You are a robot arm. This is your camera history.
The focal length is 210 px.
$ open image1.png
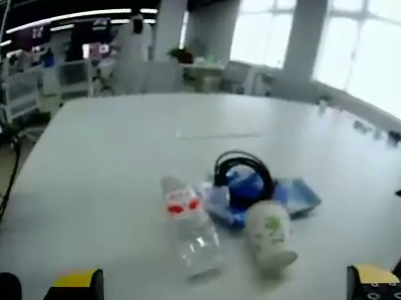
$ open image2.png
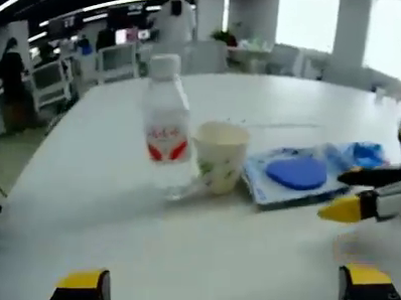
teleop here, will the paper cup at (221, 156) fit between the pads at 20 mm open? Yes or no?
No.

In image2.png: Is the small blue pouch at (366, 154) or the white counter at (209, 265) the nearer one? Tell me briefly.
The white counter sits closer.

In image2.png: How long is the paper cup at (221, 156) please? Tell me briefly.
It comes to about 93 mm.

